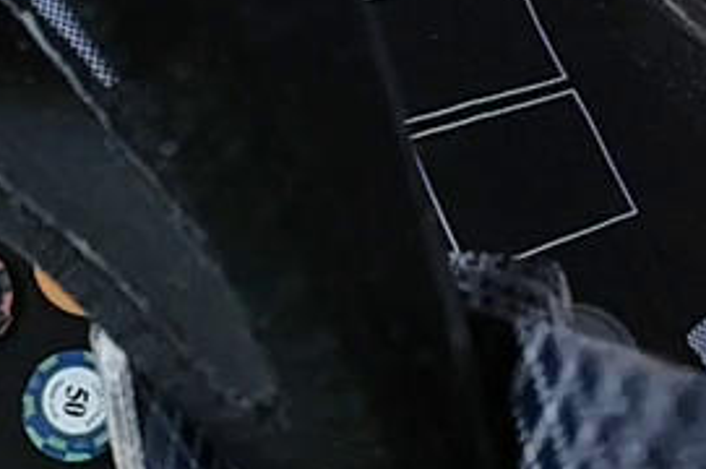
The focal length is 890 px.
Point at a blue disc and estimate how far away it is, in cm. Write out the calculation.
Location: (63, 405)
Edges: (60, 353), (67, 463)
Size in the image = √((67 - 60)² + (463 - 353)²) = 110 px
Real size ≈ 4.2 cm
Distance = focal length × real size / size in the image = 890 × 4.2 / 110 = 34.0 cm
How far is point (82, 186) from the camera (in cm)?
6.1
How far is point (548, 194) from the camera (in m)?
0.406
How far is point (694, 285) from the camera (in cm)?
40.0
